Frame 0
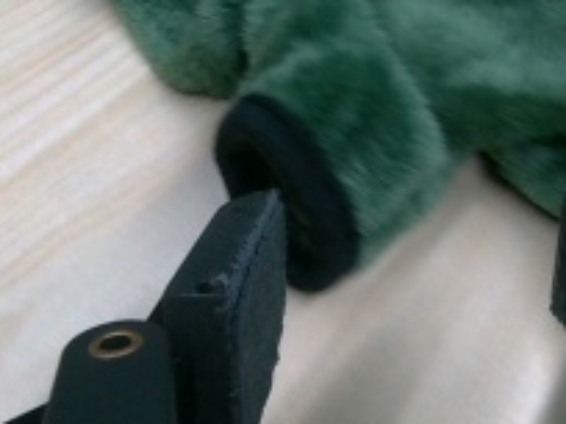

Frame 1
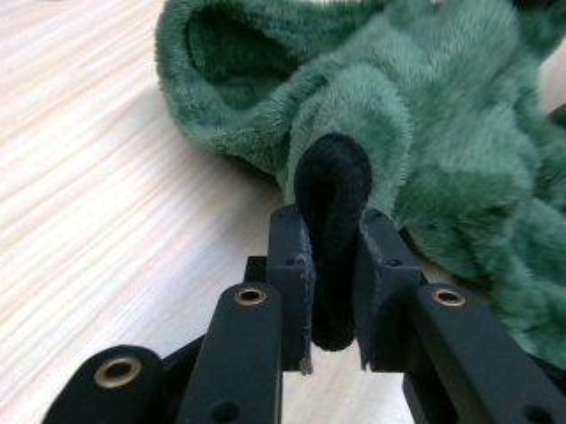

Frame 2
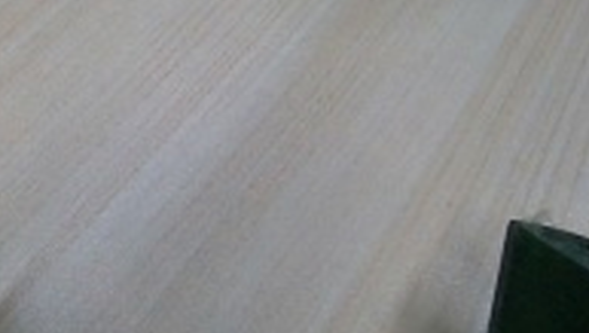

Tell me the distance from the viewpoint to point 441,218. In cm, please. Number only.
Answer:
12.1
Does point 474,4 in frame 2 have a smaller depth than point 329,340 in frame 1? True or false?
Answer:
false
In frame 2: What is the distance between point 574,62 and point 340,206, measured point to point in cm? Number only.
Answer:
6.1
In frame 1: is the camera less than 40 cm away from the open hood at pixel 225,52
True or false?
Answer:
true
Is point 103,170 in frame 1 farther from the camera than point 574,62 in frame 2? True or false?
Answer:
true
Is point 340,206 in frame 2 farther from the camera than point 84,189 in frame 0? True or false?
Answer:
false
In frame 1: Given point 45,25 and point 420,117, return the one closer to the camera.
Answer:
point 420,117
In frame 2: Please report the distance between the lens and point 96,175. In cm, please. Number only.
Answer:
11.5
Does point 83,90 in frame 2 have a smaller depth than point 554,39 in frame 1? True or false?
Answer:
true
